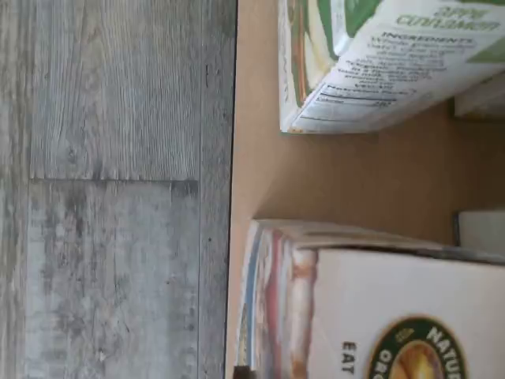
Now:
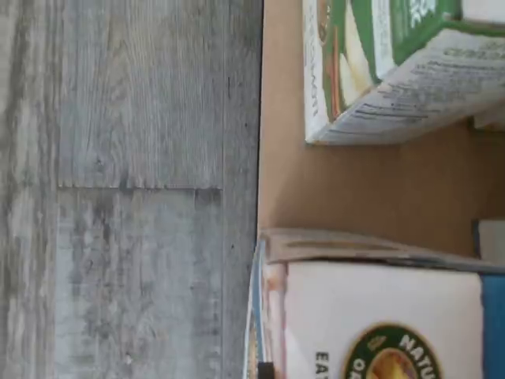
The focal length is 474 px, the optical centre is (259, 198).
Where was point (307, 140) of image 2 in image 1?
[282, 128]
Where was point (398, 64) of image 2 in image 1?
[351, 36]
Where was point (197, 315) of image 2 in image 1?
[173, 310]
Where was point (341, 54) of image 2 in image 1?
[305, 33]
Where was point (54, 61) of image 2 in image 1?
[26, 48]
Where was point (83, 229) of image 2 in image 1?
[55, 221]
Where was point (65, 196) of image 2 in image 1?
[37, 187]
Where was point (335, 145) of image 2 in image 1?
[312, 134]
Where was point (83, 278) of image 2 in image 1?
[55, 272]
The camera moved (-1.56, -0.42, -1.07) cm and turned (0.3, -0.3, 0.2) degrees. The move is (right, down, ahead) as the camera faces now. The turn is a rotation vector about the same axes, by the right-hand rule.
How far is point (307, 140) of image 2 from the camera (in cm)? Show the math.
Same point in image 1: (282, 128)
Lens distortion: small
Without the rotation = (282, 128) rotated by (-0.3, 0.3, -0.2) degrees = (284, 130)
Parallax in x = 284 - 307 = -23 px
Pixels from centre = 284 - 259 = 25 px
Depth = (focal length · move right - pixels from centre · move ahead) / parallax = (474 · (-1.56) - 25 · (-1.07)) / (-23) = (-739.44 - (-26.75)) / (-23) = -712.69 / (-23) = 31.0 cm
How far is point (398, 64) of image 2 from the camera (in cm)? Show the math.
Same point in image 1: (351, 36)
Lens distortion: small
Without the rotation = (351, 36) rotated by (-0.3, 0.3, -0.2) degrees = (353, 38)
Parallax in x = 353 - 398 = -45 px
Pixels from centre = 353 - 259 = 94 px
Depth = (focal length · move right - pixels from centre · move ahead) / parallax = (474 · (-1.56) - 94 · (-1.07)) / (-45) = (-739.44 - (-100.58)) / (-45) = -638.86 / (-45) = 14.2 cm
